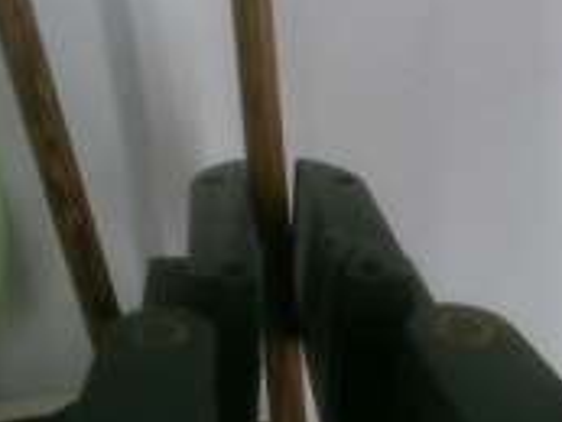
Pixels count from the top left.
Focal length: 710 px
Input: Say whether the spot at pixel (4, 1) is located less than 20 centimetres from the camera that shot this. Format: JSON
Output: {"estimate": true}
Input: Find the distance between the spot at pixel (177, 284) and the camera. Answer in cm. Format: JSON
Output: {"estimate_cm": 7.9}
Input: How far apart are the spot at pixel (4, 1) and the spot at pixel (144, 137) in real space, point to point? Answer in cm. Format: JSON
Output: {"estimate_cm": 4.7}
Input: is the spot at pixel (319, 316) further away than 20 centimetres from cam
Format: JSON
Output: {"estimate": false}
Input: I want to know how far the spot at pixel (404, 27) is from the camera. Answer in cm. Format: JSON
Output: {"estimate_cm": 13.0}
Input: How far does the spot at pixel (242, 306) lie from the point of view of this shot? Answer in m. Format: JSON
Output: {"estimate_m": 0.075}
